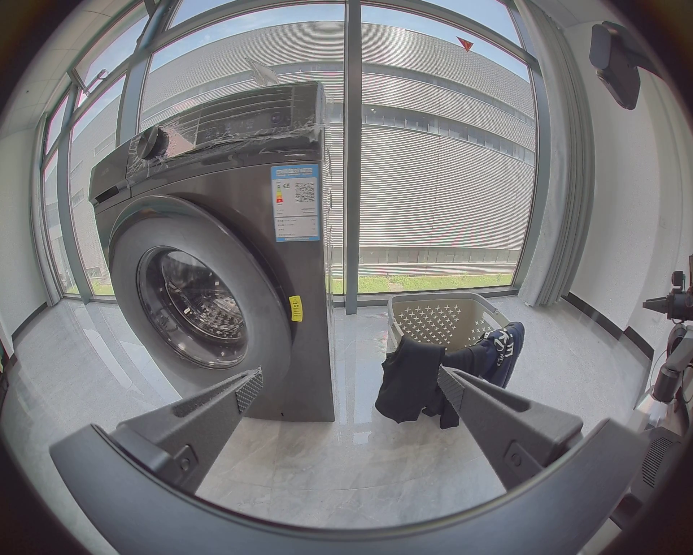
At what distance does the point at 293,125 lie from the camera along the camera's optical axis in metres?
0.198

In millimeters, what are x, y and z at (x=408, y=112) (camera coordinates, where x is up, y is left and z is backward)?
(913, -346, -799)

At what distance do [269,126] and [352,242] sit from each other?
0.750 m

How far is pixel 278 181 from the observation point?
9.28 inches

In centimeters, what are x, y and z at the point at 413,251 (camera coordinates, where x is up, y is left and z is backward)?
(16.5, -43.5, -116.4)

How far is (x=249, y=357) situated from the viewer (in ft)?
1.126

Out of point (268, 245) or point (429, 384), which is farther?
point (429, 384)

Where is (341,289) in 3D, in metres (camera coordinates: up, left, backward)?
(-0.080, 0.027, -1.183)

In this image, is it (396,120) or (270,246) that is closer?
(270,246)

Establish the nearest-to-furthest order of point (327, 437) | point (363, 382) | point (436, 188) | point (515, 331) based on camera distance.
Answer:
point (515, 331), point (327, 437), point (363, 382), point (436, 188)

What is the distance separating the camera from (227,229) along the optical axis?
225mm

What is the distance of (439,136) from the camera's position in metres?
0.863

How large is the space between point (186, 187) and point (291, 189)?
0.583 ft

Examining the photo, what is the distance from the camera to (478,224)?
111.0 centimetres

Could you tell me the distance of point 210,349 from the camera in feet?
1.344

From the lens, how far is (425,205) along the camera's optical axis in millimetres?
1040

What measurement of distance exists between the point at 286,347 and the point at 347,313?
0.826 metres

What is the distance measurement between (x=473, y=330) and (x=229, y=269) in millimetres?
792

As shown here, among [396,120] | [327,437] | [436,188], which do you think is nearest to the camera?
[327,437]

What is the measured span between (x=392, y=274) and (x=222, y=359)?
1.055m

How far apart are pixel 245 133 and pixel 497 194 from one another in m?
1.500

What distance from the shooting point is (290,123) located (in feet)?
0.645

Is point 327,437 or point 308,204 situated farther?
point 327,437
